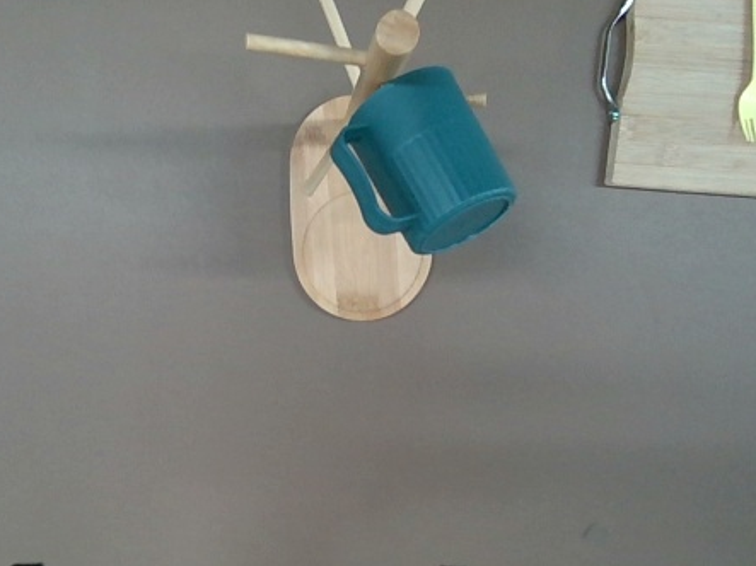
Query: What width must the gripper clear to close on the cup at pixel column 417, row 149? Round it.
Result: The estimated width of the cup at pixel column 417, row 149 is 9 centimetres.
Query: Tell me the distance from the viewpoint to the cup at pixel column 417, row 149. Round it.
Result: The distance between the lens and the cup at pixel column 417, row 149 is 41 centimetres.
